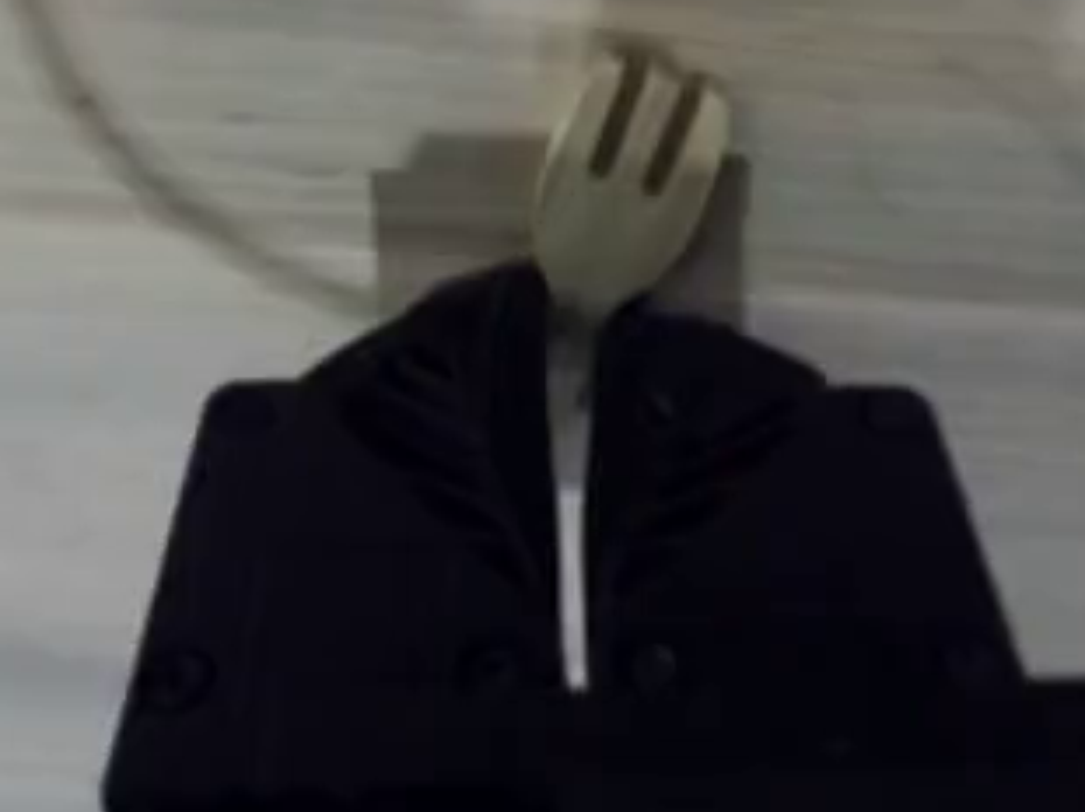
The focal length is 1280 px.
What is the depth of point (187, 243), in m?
0.207
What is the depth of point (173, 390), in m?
0.221
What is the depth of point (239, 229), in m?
0.205
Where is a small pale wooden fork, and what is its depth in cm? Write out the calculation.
Location: (635, 155)
Edges: (548, 160), (701, 219)
Span in pixels = √((701 − 548)² + (219 − 160)²) = 164 px
Physical span ≈ 2.6 cm
Distance from the camera = focal length × physical span / span in pixels = 1280 × 2.6 / 164 = 20.3 cm
